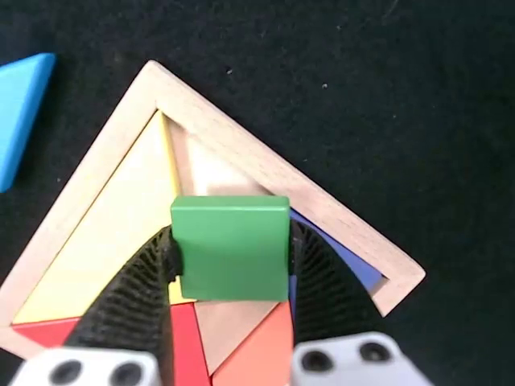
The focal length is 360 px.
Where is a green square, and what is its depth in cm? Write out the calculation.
Pixel: (233, 239)
Opposite edges: (180, 248), (287, 248)
Span in the image = 287 − 180 = 107 px
Real span ≈ 3.6 cm
Depth = focal length × real span ÷ span in the image = 360 × 3.6 ÷ 107 = 12.1 cm
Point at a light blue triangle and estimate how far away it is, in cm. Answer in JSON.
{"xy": [24, 78], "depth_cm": 11.4}
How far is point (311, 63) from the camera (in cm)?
12.0
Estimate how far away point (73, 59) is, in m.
0.118
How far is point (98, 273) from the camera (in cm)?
14.6
